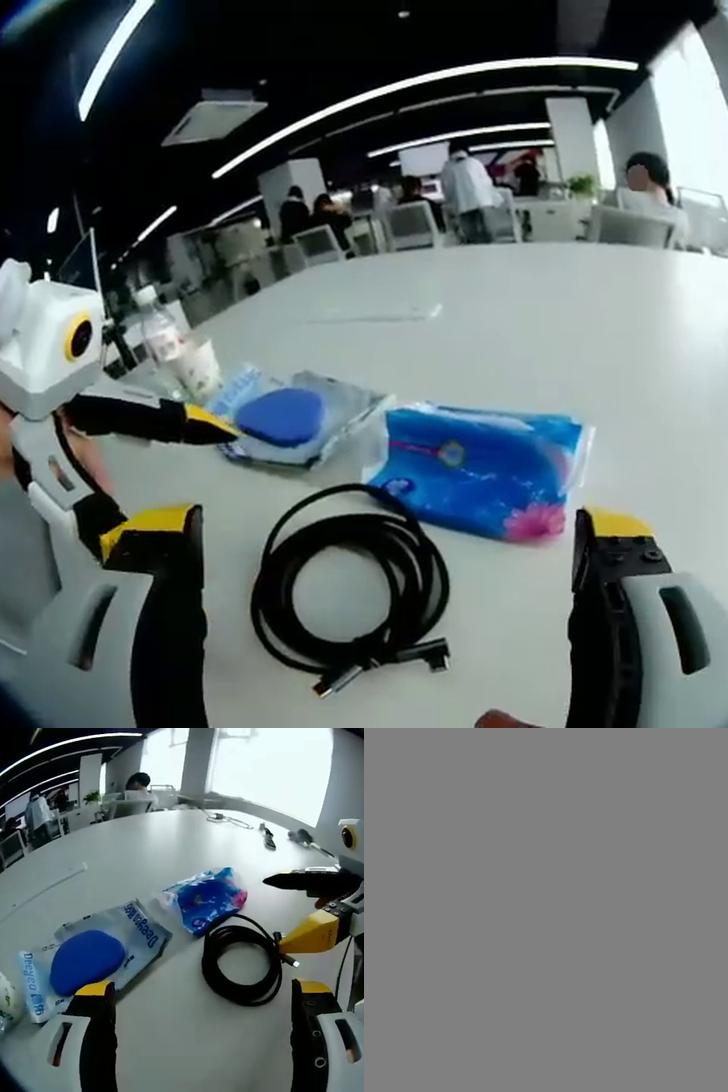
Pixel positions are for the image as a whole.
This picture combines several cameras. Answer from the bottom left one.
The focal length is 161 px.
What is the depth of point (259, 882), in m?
0.339
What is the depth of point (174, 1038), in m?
0.120
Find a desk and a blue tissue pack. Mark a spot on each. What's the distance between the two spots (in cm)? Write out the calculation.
Desk: pixel (107, 842), depth ≈ 44.6 cm
Blue tissue pack: pixel (205, 898), depth ≈ 25.2 cm
Difference in the image plane ≈ 39.4 cm
Depth difference = 44.6 − 25.2 = 19.4 cm
Distance = √(difference in the image plane² + depth difference²) = √(39.4² + 19.4²) = 43.9 cm
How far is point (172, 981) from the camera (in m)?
0.164
